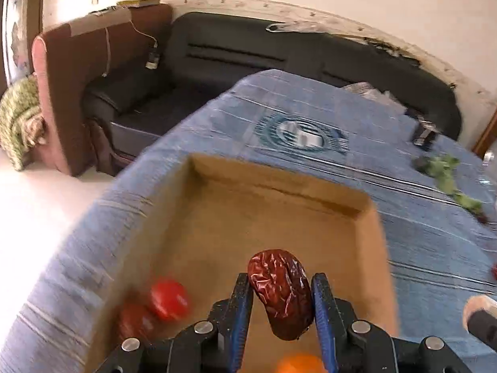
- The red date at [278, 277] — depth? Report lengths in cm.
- 10.8 cm, roughly.
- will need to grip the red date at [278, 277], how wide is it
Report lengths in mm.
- About 23 mm, judging by the image.
